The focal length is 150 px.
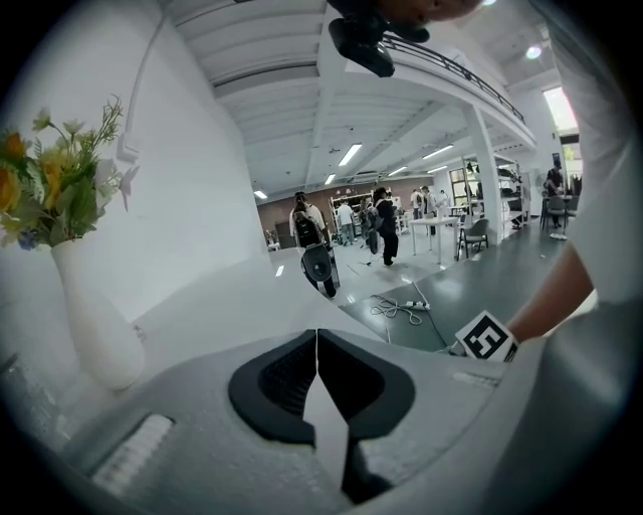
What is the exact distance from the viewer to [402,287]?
5.291 feet

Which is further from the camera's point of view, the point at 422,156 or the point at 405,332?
the point at 422,156

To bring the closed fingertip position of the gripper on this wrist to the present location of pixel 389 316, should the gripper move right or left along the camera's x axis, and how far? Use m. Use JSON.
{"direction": "right", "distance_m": 0.602}

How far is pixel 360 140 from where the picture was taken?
126.55 inches

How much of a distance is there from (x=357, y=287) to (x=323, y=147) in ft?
10.523

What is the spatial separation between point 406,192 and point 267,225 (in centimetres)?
481.7

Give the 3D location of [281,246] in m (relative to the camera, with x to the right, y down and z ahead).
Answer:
(-0.701, -0.142, 2.697)

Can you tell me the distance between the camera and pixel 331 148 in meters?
3.406

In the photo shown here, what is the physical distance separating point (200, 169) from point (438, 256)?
360.4cm

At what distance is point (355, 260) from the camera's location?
3.871m

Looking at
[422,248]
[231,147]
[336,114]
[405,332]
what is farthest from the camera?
[422,248]

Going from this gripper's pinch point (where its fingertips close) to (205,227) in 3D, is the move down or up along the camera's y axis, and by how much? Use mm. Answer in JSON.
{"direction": "up", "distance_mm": 226}

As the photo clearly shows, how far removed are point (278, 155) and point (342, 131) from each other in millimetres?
1511

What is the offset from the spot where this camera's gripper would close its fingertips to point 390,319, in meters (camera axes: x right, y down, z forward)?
(0.593, 0.503, 1.065)

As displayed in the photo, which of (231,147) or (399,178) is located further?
(399,178)

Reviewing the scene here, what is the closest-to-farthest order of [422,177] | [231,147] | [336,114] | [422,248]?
1. [231,147]
2. [336,114]
3. [422,248]
4. [422,177]

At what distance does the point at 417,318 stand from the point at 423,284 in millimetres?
622

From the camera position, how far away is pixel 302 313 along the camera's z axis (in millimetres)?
256

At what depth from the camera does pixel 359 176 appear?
4.483m

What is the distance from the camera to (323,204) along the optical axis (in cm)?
470.7

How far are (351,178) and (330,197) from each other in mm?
939

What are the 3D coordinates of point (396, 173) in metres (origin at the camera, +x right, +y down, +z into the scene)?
(2.561, -2.743, 4.432)

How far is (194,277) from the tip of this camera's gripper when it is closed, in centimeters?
84.4

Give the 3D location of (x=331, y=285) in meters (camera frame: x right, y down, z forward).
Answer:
(0.170, 0.485, 2.372)

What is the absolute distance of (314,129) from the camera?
2341 millimetres

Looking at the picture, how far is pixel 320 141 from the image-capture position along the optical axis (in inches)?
117.64

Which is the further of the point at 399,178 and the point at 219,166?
the point at 399,178
